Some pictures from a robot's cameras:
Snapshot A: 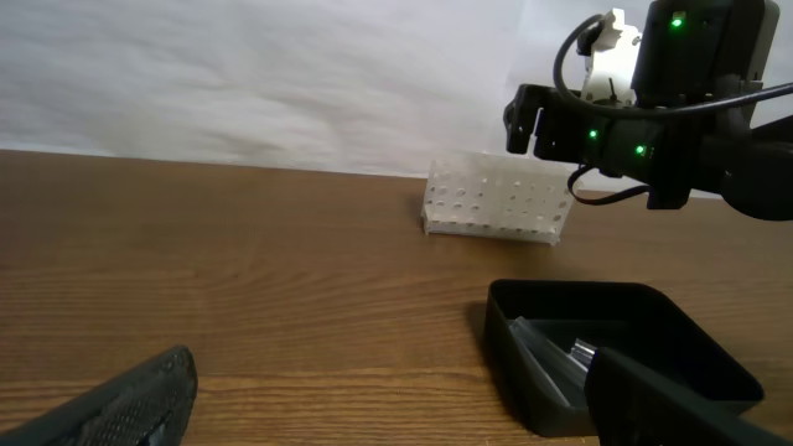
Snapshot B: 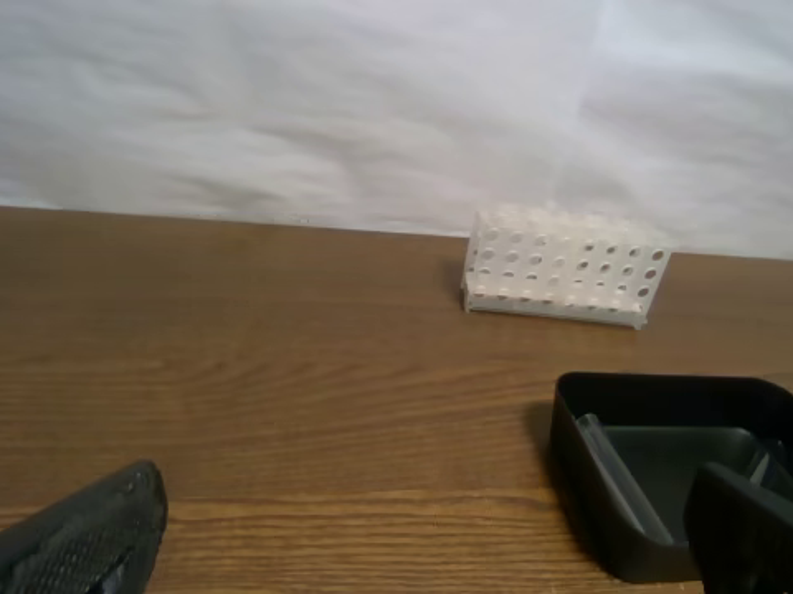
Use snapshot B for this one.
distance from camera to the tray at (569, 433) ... 33.3 centimetres
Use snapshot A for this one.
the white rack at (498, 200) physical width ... 10.4 centimetres
